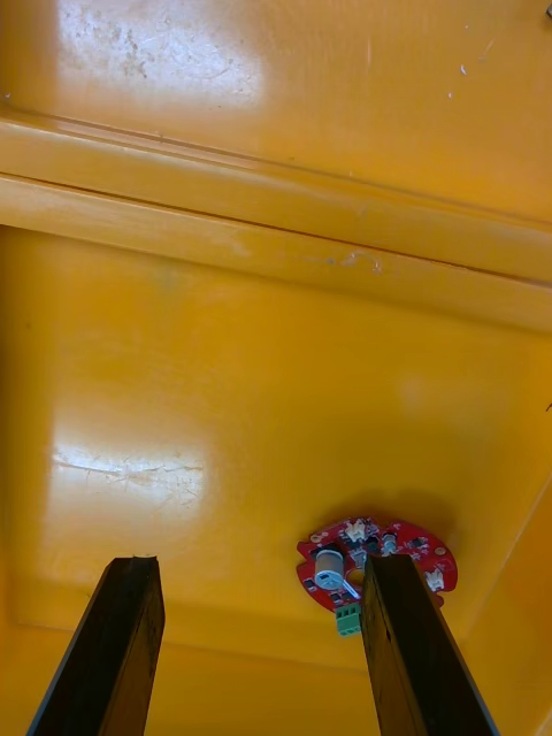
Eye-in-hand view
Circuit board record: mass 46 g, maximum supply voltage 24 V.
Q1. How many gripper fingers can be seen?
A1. There are two gripper fingers.

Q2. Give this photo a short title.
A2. Gripper over an electronic part in a yellow bin

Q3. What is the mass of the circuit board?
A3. The circuit board's mass is 46 g.

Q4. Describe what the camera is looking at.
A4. The camera looks down on a glossy yellow-orange surface with scuffs and bright reflections, crossed by a raised ridge. A red circuit board with a green connector lies near the lower right. Two dark gripper fingers reach in from the bottom edge, one of them covering part of the board.

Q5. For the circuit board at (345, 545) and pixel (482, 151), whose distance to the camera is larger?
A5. the circuit board at (345, 545)

